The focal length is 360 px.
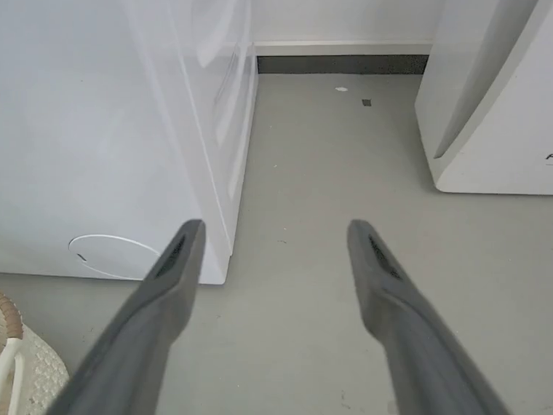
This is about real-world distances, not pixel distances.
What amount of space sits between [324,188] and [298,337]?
243mm

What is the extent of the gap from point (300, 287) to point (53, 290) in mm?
337

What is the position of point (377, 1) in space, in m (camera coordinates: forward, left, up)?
(0.653, -0.183, 0.374)

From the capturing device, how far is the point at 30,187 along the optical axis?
12.11 inches

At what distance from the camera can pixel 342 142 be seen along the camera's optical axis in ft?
2.115

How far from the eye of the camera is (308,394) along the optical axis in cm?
40.3

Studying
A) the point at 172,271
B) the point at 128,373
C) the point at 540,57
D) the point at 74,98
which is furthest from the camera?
the point at 540,57

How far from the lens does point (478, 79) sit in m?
0.426

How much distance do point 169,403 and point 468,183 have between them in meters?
0.492

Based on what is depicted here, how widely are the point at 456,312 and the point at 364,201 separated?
0.202 metres

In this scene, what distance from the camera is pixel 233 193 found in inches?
19.34

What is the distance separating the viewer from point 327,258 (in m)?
0.505

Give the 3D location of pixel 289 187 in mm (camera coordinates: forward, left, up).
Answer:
(588, -22, 33)

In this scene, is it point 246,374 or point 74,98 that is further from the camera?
point 246,374

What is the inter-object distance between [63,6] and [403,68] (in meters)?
0.705

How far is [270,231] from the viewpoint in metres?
0.537

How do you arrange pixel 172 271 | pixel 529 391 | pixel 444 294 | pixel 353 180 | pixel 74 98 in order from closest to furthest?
pixel 172 271 < pixel 74 98 < pixel 529 391 < pixel 444 294 < pixel 353 180

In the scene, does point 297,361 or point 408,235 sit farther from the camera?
point 408,235

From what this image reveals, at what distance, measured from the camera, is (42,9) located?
18.2 centimetres

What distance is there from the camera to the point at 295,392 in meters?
0.404

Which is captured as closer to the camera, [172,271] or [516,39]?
[172,271]

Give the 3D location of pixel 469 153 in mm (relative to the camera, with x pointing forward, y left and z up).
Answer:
(473, -253, 70)

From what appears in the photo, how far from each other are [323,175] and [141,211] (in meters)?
0.342
